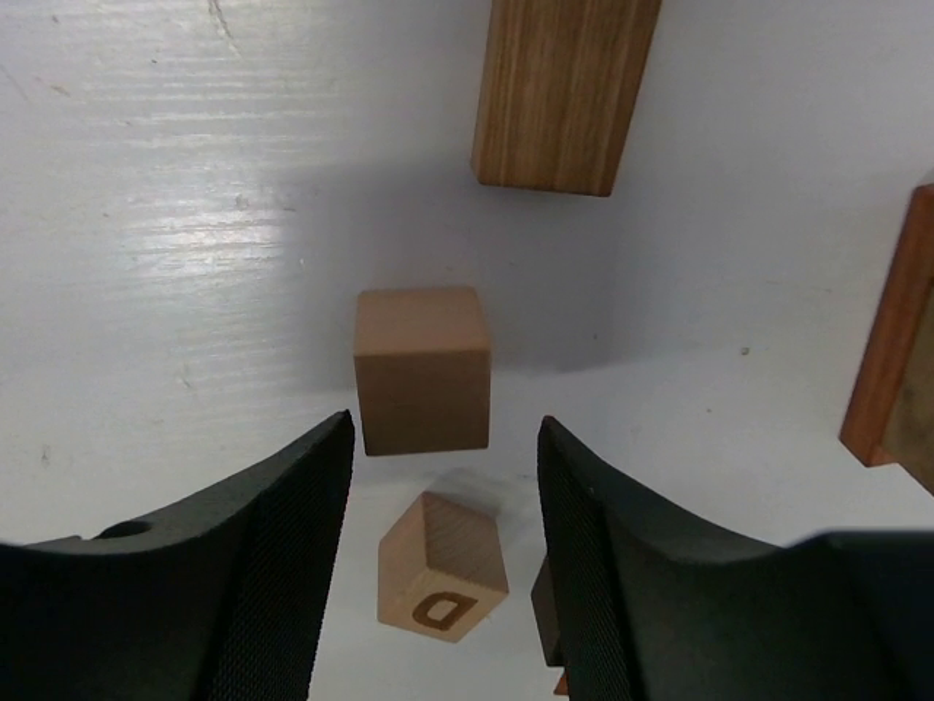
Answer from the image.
Suppose a light puff of air blows the striped cuboid slightly toward the camera's left. Do the striped cuboid and the plain tan cube at [422, 368] end up closer together or further apart?
closer together

If something is placed just left of the striped cuboid in the picture, is it on the side of the striped cuboid that faces the plain tan cube at [422, 368]?
yes

Suppose the wrist-camera picture is spun 180 degrees. Of the striped cuboid or the plain tan cube at [422, 368], which ends up closer to the image's bottom?
the striped cuboid

In a camera frame with z pointing forward, is the z-offset from the striped cuboid to the dark block at [543, 614] negative or positive?
positive

